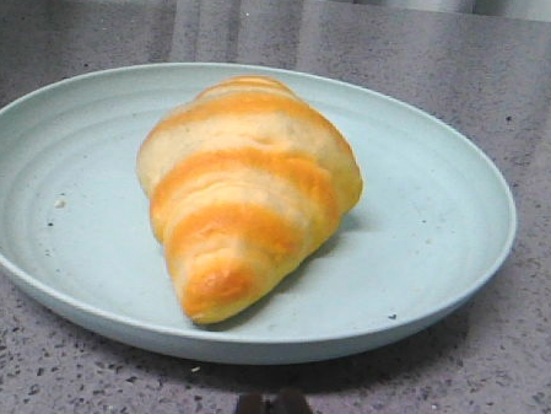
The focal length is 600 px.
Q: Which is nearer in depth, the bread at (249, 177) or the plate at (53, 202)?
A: The bread
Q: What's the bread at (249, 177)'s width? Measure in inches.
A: 2.9 inches
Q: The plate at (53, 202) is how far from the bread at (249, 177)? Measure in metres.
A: 0.087 metres
